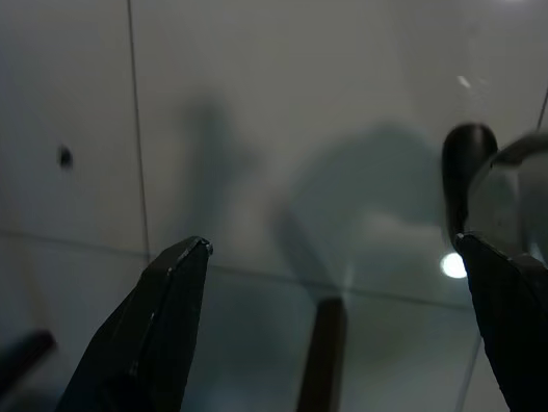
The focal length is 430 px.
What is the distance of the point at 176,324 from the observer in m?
0.085

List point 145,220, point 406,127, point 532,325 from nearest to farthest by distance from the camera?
point 532,325
point 406,127
point 145,220

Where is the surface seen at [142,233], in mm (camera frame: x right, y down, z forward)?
(-226, 47, 745)

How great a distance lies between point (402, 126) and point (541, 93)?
0.168 metres

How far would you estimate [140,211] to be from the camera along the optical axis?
0.729 meters

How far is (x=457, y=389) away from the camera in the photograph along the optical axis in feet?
2.212

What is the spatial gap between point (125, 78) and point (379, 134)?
393mm

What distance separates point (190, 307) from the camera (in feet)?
0.315

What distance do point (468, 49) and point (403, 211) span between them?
22.9 centimetres

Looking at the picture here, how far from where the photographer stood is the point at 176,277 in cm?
8.7

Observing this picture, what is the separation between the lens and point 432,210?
576mm

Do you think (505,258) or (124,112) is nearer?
(505,258)

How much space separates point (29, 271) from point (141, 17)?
1.820 feet

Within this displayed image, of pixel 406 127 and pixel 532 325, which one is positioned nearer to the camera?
pixel 532 325

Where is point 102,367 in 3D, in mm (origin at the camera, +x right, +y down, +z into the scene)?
(-27, 26, 69)

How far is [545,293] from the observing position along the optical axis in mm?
76

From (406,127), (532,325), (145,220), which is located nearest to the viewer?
(532,325)

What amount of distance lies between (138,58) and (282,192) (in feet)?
0.962

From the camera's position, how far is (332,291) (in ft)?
2.201

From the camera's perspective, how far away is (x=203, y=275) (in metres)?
0.107

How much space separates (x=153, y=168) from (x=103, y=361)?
0.646 metres

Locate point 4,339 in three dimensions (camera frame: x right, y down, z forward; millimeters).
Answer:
(-558, 277, 912)

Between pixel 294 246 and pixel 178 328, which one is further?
pixel 294 246
